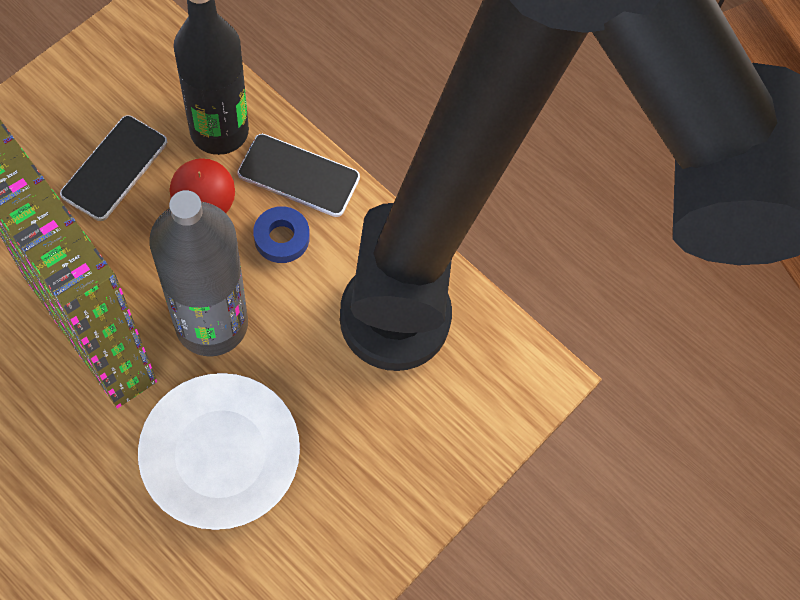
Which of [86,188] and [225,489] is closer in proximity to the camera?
[225,489]

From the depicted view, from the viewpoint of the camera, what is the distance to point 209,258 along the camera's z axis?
46.17 inches

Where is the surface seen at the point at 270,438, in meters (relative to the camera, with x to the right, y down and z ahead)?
(-0.149, 0.160, 1.356)

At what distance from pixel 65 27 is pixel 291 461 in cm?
161.7

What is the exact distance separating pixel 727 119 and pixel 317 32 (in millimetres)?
1956

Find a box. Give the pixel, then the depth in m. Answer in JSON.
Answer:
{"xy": [69, 276], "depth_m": 1.084}

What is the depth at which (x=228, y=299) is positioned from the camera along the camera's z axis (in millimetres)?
1268

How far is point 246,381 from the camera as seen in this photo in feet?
4.479

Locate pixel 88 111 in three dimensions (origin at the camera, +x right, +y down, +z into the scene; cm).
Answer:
(-40.1, -24.2, 151.1)

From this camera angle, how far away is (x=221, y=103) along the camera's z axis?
1.391 m

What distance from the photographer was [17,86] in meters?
1.518

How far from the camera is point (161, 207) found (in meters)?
1.466

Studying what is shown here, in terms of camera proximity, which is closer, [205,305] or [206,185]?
[205,305]

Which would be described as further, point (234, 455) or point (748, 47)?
point (748, 47)

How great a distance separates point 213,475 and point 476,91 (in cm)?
63.1

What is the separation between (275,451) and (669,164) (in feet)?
4.940

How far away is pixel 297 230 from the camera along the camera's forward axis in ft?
4.743

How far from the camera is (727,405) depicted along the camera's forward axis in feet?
7.780
